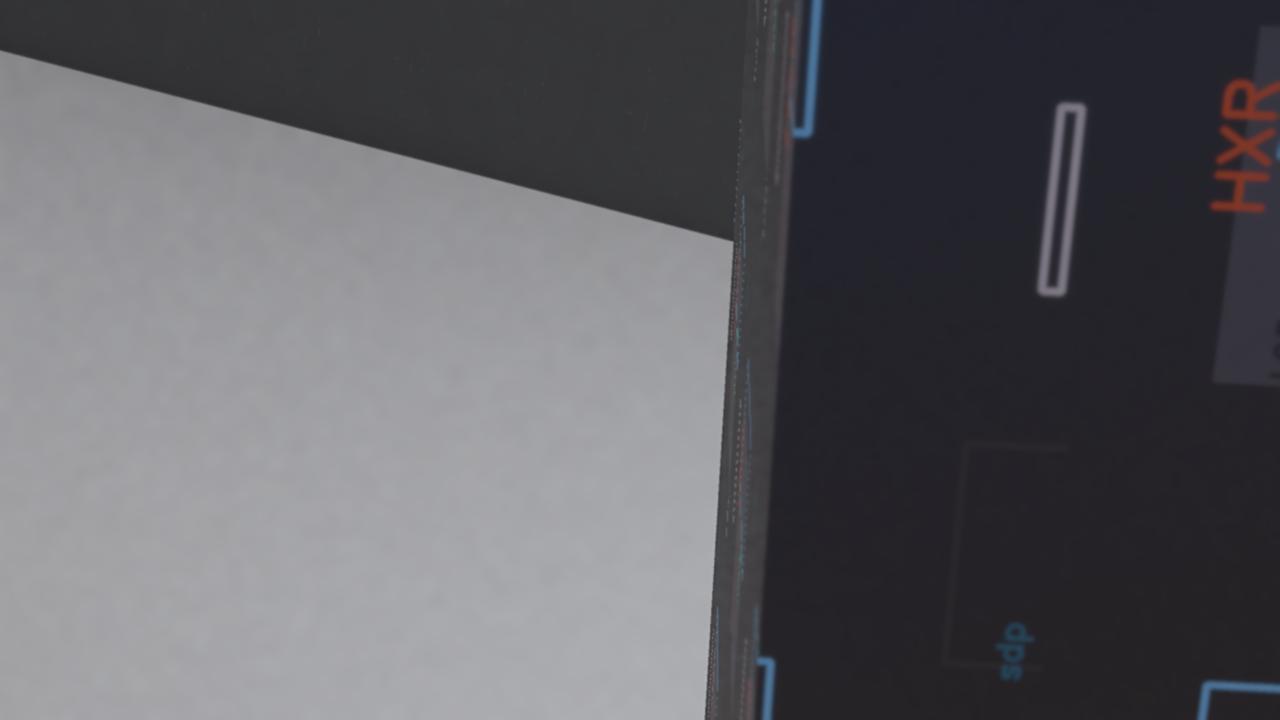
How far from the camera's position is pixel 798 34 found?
0.715ft

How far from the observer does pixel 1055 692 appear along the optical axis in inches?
9.28

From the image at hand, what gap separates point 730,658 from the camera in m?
0.32

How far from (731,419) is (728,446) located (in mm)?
10

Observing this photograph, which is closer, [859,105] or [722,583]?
[859,105]

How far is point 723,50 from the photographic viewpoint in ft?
11.31

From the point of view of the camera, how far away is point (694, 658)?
2.35 meters

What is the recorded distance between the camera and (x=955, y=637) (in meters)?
0.23

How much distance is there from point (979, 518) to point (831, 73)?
44mm

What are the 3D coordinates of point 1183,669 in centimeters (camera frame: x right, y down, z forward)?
(5.1, 2.9, 23.4)

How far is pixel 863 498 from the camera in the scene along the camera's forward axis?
229 mm

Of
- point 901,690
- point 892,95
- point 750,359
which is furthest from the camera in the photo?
point 750,359

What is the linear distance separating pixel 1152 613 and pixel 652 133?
3342mm

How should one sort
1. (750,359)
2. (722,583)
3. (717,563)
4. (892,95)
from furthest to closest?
(717,563), (722,583), (750,359), (892,95)

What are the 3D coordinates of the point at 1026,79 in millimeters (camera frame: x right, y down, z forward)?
(33, -24, 215)

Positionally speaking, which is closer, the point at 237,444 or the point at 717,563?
the point at 717,563

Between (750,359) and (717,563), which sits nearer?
(750,359)

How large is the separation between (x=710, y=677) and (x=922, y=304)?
0.685 ft

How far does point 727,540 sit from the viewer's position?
0.36 metres

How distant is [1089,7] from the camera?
212 mm

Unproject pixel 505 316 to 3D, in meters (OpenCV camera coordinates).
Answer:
(-0.171, -0.055, 3.200)

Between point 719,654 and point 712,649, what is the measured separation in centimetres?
4.6

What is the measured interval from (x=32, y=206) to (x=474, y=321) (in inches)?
29.78
